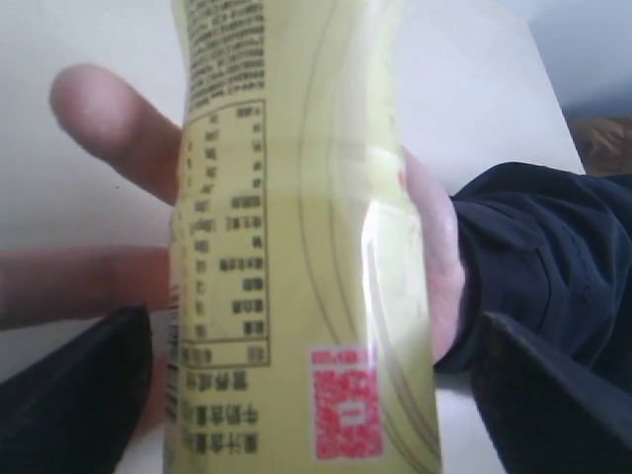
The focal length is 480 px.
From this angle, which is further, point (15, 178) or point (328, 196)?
point (15, 178)

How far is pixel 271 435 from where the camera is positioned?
72 millimetres

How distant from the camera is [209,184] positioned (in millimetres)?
82

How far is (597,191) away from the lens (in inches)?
12.95

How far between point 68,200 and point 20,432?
0.126m

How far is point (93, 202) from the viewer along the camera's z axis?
184 mm

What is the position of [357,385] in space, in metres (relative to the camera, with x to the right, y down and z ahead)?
(0.007, 0.026, 0.073)

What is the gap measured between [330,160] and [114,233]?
0.436 feet

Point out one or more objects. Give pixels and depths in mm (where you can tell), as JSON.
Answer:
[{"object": "yellow bottle", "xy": [297, 248], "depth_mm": 76}, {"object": "sleeve", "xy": [538, 257]}]

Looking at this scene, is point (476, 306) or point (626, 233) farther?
point (626, 233)

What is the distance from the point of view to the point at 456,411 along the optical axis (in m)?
0.281

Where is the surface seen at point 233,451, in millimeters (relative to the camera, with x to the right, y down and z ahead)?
(-12, 35, 72)

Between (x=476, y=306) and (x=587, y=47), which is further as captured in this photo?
(x=587, y=47)

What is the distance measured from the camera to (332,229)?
3.02 inches

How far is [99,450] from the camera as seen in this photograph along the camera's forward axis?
0.309 feet

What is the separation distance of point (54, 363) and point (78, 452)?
16 mm

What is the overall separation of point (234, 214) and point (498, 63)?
1.754ft

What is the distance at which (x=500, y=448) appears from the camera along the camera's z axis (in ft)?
0.349
